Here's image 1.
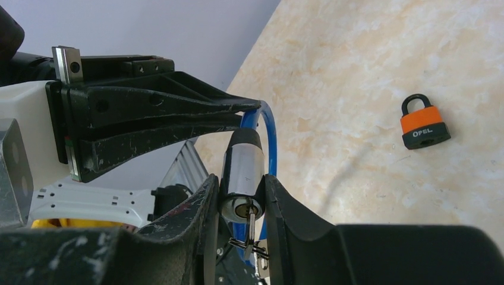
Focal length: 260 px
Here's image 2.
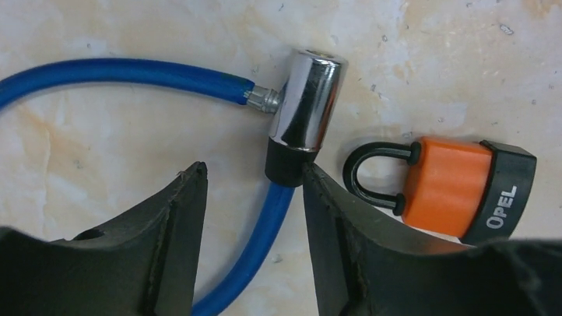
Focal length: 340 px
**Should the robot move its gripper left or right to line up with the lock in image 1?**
right

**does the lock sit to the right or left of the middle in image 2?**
right

